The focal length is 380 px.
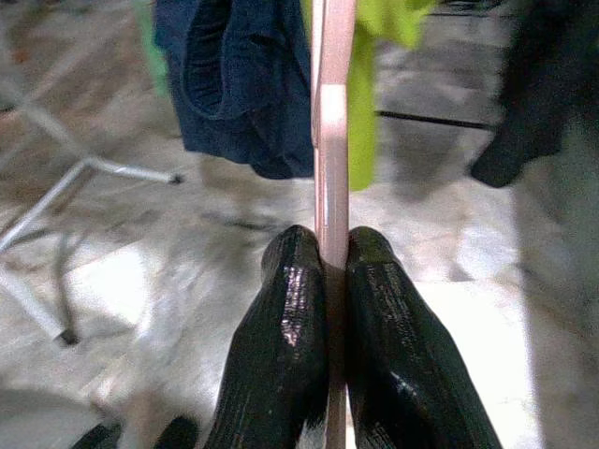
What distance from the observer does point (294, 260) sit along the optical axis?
0.07 metres

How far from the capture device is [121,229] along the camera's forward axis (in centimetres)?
100.4

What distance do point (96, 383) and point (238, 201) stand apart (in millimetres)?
529

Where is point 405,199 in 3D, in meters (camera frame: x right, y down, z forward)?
(0.277, -0.055, 0.998)

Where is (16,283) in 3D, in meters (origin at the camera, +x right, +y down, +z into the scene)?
(-0.633, 0.141, 0.838)

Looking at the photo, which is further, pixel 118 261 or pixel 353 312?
pixel 118 261

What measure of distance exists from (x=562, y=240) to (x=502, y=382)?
373mm

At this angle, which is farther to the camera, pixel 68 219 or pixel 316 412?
pixel 68 219

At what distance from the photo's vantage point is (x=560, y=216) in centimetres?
94.1

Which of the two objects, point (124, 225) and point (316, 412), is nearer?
point (316, 412)

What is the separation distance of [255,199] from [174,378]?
47.7 cm

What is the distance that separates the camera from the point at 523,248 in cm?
90.2

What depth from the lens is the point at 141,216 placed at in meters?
1.02

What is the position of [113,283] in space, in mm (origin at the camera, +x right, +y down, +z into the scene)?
(-454, 154, 915)

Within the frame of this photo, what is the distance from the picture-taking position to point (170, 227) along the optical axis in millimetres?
996

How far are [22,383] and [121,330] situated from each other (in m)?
0.21

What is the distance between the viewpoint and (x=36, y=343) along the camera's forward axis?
0.85 m

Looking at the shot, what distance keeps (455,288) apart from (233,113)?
727mm

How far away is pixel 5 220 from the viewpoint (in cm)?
106.3

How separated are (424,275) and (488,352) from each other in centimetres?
20.2

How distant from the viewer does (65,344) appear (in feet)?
2.75
